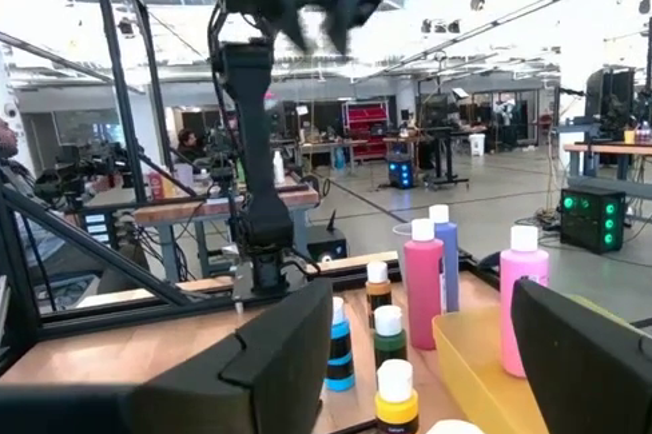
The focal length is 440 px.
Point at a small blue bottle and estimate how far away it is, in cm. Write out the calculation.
Position in the image: (340, 381)
Edge pixels: (340, 298), (340, 390)
Span in pixels = 390 - 298 = 92 px
Physical span: about 10.1 cm
Depth = focal length * physical span / span in pixels = 440 * 10.1 / 92 = 48.3 cm
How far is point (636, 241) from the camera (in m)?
3.684
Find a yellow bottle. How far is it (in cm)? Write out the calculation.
Position in the image: (396, 398)
Edge pixels: (377, 414), (417, 412)
Span in pixels = sqrt((417 - 377)^2 + (414 - 412)^2) = 40 px
Physical span: about 3.1 cm
Depth = focal length * physical span / span in pixels = 440 * 3.1 / 40 = 34.1 cm
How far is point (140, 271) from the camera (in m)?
0.674
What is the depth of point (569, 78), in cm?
474.6
